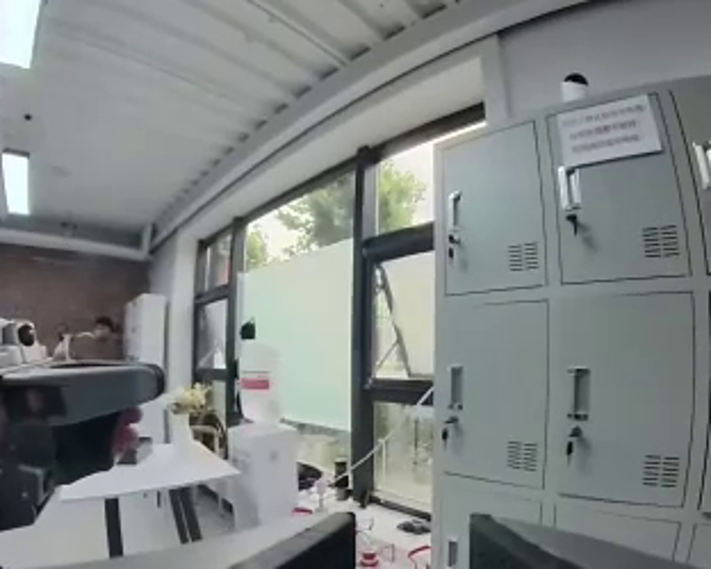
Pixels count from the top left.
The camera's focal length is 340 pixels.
Tell which is farther away: point column 349, row 135 or point column 680, row 520.
Answer:
point column 349, row 135
Could you check which is nearer to the camera, point column 709, row 253 or point column 320, row 456?
Answer:
point column 709, row 253
What's farther from the viewpoint: point column 176, row 328 or point column 383, row 549?
Answer:
point column 176, row 328
How far is point column 272, row 144 to point column 176, row 328 in feet? Leave out the unit.
Answer:
8.1
What's the depth to point column 272, row 144 in feet? Leave out the unit.
Answer:
8.1
